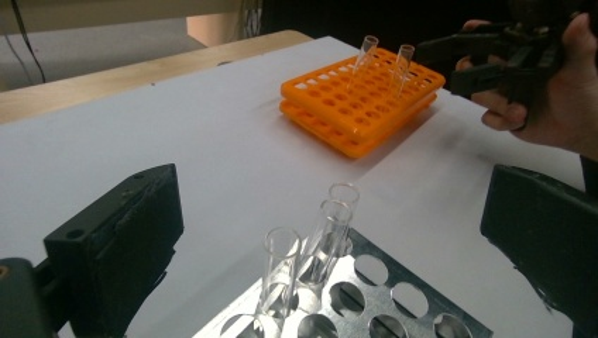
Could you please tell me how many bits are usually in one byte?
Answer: Eight bits
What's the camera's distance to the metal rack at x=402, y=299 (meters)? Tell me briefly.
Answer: The estimated depth of the metal rack at x=402, y=299 from the camera is 0.156 m.
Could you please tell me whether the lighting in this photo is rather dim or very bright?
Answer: Rather dim
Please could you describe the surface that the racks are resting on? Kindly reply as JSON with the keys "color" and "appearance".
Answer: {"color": "white", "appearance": "flat and plain"}
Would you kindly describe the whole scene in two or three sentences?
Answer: Two racks holding clear tubes sit on a white surface, with a shiny metal one in front and an orange one further back. Dark gripper jaws appear at the left and right edges of the view. At the upper right, a hand is next to another dark gripper-like device.
